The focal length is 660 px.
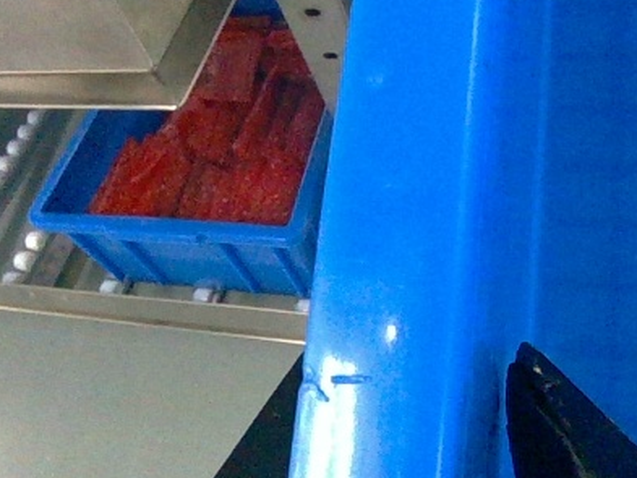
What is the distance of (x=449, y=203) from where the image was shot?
0.068m

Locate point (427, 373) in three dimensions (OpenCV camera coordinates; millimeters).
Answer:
(11, 14, 67)

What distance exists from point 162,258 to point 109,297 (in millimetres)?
110

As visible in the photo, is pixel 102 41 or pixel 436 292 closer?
pixel 436 292

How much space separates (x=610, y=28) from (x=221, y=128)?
2.388 ft

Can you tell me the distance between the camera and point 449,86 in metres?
0.070

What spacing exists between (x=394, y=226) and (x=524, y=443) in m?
0.036

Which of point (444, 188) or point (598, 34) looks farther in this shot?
point (598, 34)

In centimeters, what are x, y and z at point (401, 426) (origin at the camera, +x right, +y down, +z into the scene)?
(0.8, 1.9, 6.5)

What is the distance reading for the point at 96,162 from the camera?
908mm

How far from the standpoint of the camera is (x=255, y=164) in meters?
0.883

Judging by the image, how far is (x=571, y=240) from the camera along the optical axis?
21.7 centimetres

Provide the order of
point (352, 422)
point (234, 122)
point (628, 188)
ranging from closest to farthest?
point (352, 422) → point (628, 188) → point (234, 122)

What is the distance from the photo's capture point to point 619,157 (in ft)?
0.720

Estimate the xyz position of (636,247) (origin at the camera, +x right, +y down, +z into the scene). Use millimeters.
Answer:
(105, 3, 209)

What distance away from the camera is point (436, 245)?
0.069 meters

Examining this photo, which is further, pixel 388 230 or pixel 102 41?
pixel 102 41

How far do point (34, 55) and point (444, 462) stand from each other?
1.178 ft

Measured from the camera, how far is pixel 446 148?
0.069 meters

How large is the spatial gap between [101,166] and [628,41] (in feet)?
2.615

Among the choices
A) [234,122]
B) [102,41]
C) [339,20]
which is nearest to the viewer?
[102,41]

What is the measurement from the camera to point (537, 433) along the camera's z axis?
0.083m
